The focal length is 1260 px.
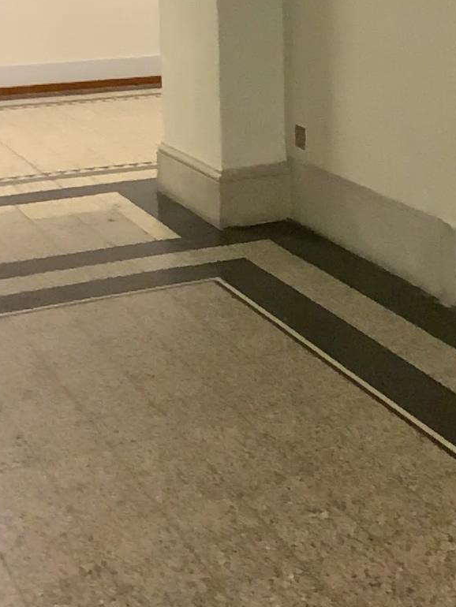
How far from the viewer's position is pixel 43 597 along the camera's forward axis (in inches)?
114

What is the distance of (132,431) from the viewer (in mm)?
3679

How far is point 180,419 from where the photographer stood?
3756 millimetres

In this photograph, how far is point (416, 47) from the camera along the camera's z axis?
452 cm

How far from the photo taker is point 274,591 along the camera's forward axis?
9.46ft
